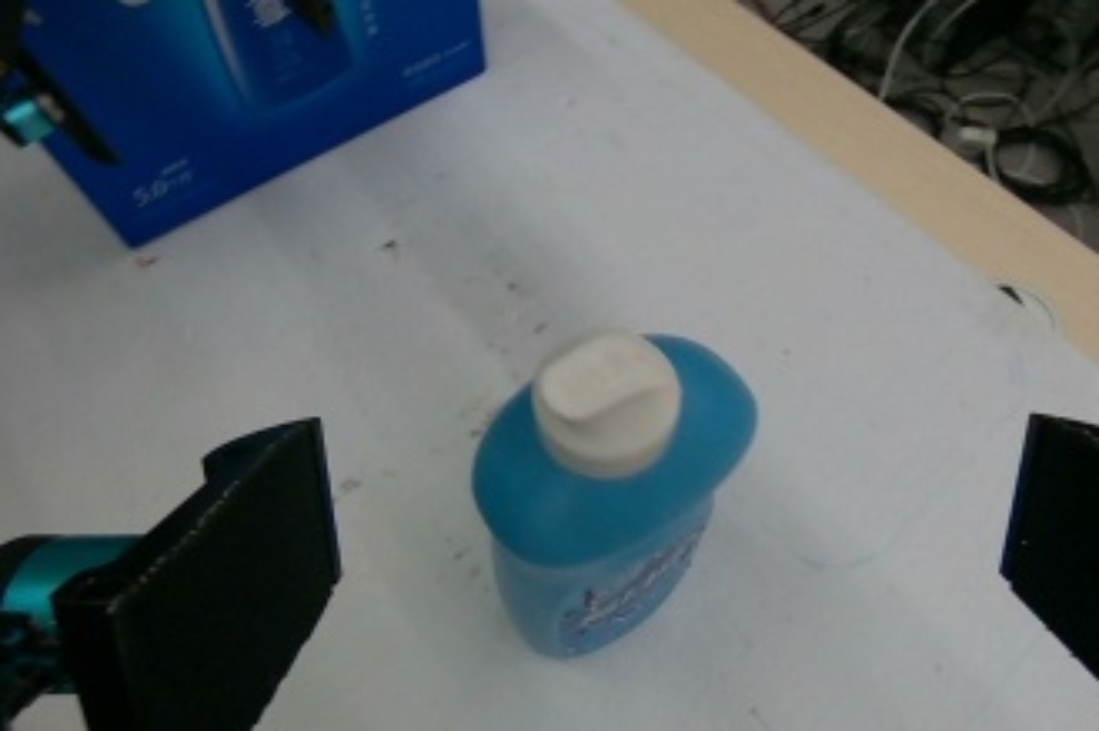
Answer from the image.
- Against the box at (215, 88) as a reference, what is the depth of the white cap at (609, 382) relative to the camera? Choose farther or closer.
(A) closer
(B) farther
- (A) closer
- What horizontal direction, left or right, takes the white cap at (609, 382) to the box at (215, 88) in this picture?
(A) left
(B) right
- (A) left
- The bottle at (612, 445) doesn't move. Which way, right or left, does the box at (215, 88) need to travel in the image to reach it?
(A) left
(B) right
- (B) right
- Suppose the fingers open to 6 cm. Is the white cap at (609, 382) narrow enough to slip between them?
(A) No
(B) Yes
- (B) Yes
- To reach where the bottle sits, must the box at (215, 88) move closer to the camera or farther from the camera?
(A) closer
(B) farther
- (A) closer
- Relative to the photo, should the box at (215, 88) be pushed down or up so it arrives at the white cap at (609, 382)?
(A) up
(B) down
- (B) down
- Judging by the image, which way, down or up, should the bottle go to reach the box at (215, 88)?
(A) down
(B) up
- (B) up
